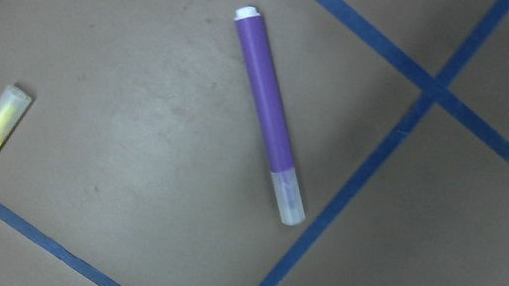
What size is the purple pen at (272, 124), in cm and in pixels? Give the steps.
Physical size ≈ 13.2 cm
Edge pixels: (245, 6), (296, 224)
Apparent size = sqrt((296 - 245)^2 + (224 - 6)^2) = 224 px
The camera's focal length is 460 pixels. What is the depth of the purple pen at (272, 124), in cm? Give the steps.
Depth = focal length * physical size / apparent size = 460 * 13.2 / 224 = 27.1 cm
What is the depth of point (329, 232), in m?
0.292
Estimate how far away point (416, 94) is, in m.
0.268
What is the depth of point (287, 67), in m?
0.266
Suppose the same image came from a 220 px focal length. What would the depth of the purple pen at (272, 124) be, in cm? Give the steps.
Depth = focal length * physical size / apparent size = 220 * 13.2 / 224 = 13.0 cm
